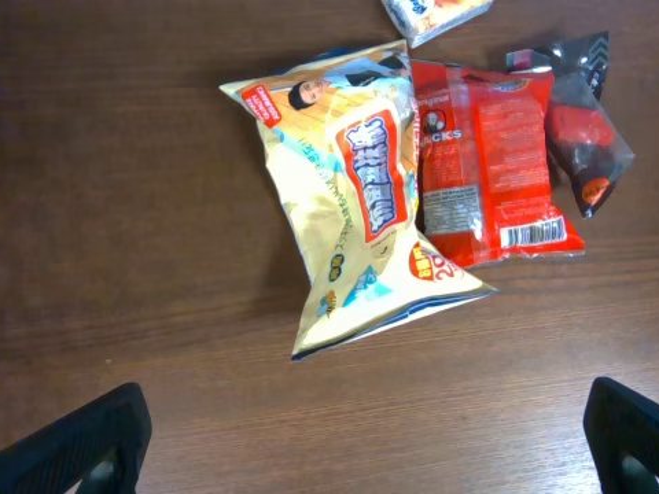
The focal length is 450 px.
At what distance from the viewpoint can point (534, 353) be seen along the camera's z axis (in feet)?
1.069

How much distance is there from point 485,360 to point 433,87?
0.205m

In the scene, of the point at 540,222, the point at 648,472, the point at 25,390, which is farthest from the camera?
the point at 25,390

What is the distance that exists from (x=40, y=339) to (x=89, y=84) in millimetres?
184

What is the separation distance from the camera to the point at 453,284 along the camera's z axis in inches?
10.38

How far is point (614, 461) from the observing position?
8.0 centimetres

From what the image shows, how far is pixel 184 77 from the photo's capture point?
341 millimetres

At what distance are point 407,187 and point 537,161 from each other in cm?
9.1

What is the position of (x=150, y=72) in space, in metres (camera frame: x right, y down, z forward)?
(-0.131, -0.129, 0.341)

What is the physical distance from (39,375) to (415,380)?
0.853 ft

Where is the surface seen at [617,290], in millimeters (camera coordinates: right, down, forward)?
(228, 34, 331)

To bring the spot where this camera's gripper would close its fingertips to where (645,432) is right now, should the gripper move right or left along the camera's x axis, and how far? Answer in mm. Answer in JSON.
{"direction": "right", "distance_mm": 46}

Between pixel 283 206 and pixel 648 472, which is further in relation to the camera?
pixel 283 206

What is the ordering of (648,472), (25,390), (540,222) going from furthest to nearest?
(25,390) > (540,222) > (648,472)

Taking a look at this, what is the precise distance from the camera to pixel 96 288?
32.6 cm

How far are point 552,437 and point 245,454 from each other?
0.227 meters

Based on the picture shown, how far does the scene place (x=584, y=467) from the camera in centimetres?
31.9

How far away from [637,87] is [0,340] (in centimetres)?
51.9

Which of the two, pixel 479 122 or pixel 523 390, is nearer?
pixel 479 122

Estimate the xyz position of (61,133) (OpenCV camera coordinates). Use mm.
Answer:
(-191, -81, 336)

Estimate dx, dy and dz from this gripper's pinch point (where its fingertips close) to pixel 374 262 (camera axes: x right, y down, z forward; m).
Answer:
(0.019, -0.025, 0.171)

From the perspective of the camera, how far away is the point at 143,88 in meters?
0.340

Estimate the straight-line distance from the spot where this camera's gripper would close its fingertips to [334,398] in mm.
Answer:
238

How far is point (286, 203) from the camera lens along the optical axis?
12.63 inches

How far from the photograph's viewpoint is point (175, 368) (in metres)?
0.321

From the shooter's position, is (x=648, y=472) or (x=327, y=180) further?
(x=327, y=180)

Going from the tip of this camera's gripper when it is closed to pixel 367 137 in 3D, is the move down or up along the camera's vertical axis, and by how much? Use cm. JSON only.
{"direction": "up", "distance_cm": 10.5}
